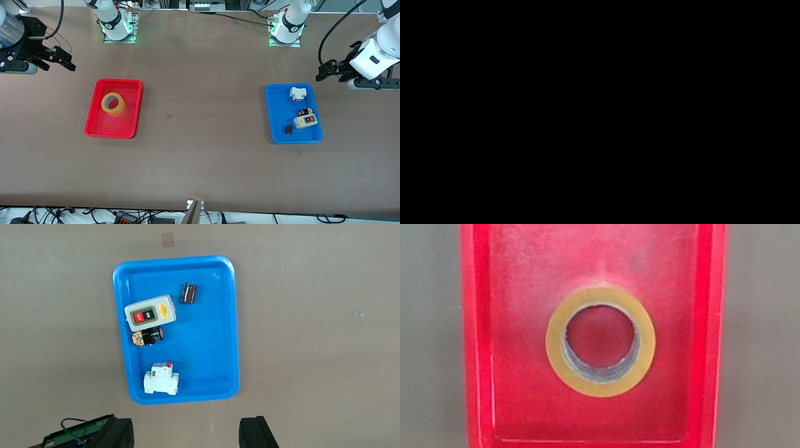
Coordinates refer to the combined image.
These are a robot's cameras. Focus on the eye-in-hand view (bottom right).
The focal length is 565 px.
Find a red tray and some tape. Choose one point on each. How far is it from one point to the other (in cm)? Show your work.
Red tray: pixel (495, 317), depth ≈ 60.3 cm
Tape: pixel (601, 342), depth ≈ 61.0 cm
Offset in the image plane ≈ 11.7 cm
Depth offset = 61.0 - 60.3 = 0.7 cm
Distance = √(offset in the image plane² + depth offset²) = √(11.7² + 0.7²) = 11.7 cm
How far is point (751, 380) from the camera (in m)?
0.623
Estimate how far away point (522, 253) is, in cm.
58.9
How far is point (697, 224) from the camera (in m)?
0.585
